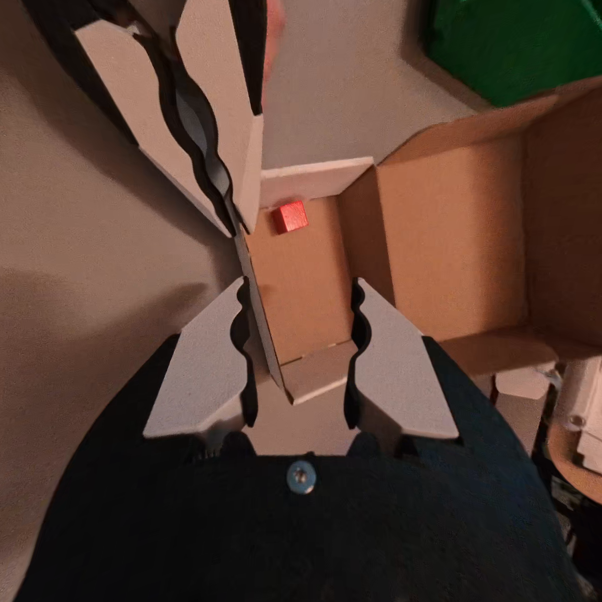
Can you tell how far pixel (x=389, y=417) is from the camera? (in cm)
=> 6.4 cm
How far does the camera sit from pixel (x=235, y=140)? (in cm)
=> 12.4 cm
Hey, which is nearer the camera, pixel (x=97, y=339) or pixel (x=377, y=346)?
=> Pixel (x=377, y=346)
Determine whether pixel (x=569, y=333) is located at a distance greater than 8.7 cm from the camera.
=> Yep
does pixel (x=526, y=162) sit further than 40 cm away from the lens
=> Nope
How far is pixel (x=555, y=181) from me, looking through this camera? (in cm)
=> 16.3 cm
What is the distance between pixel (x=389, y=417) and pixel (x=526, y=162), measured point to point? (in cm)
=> 21.5 cm
